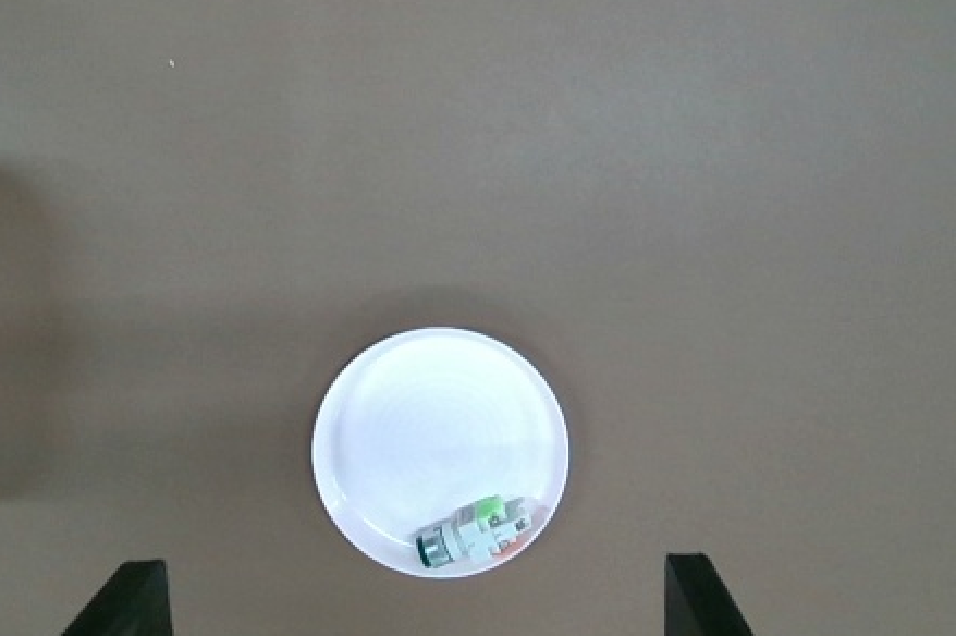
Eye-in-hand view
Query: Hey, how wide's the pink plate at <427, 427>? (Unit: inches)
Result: Measured across, the pink plate at <427, 427> comes to 7.2 inches.
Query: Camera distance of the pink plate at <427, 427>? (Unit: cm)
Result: The pink plate at <427, 427> appears at a camera distance of 61.8 centimeters.
